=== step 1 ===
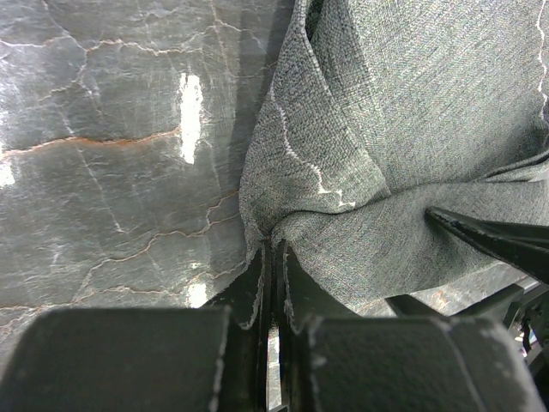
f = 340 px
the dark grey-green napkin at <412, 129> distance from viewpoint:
18.0 cm
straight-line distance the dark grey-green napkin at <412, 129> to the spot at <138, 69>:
13.8 cm
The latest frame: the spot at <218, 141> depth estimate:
12.6 cm
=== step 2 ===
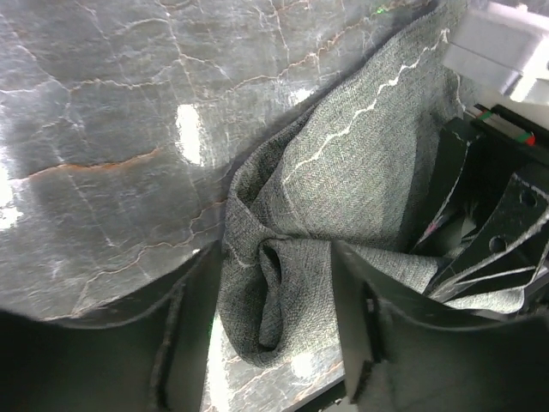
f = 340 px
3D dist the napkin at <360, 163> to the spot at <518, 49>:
8.9 cm
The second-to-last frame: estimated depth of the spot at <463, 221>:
18.3 cm
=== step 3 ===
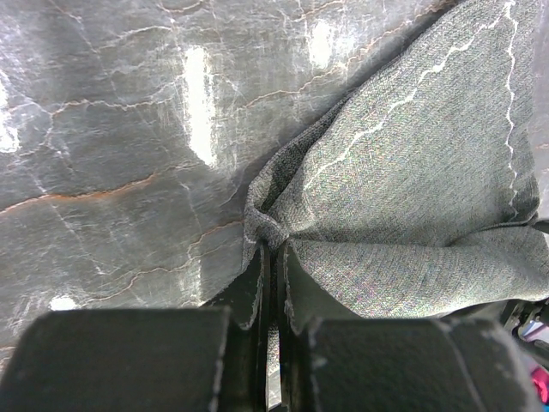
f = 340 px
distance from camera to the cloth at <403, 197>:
19.2 cm
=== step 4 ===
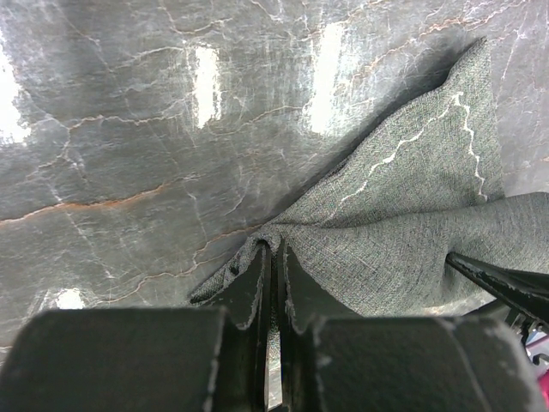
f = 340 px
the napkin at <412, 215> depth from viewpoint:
19.1 cm
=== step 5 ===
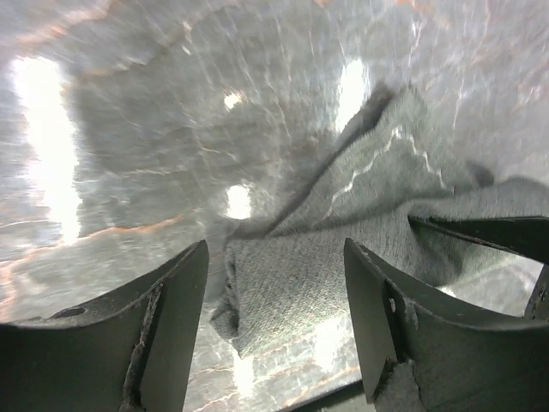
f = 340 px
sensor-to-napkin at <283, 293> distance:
18.0 cm
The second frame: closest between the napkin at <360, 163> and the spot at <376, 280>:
The spot at <376, 280>
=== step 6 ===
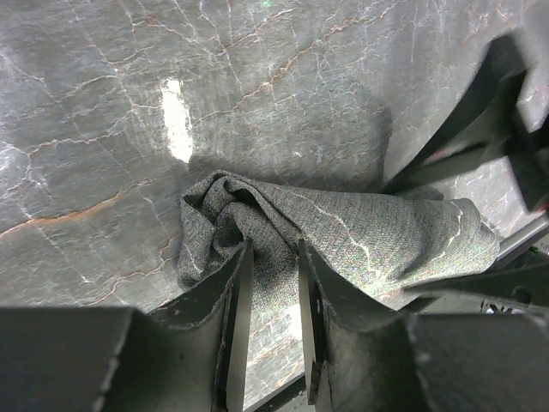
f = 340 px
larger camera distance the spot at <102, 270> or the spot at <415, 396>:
The spot at <102, 270>
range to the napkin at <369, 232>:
17.3 cm
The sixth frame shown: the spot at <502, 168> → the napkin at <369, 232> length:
26.3 cm
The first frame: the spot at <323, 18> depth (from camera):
12.7 cm
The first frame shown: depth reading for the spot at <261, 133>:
13.0 cm
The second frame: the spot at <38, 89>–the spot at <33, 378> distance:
9.9 cm
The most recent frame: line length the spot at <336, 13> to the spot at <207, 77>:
7.8 cm
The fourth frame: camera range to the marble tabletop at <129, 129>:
10.8 cm
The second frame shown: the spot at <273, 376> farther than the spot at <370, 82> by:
3.5 cm
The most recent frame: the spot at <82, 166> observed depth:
13.0 cm
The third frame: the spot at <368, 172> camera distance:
16.6 cm
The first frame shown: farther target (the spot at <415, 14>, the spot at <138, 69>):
The spot at <415, 14>
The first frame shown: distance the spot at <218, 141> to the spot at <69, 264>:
6.8 cm
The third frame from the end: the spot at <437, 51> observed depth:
15.4 cm
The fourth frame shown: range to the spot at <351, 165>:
15.6 cm
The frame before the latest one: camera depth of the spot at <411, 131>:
21.2 cm
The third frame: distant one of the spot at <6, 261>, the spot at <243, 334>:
The spot at <6, 261>
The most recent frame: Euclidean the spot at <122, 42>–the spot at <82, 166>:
4.9 cm
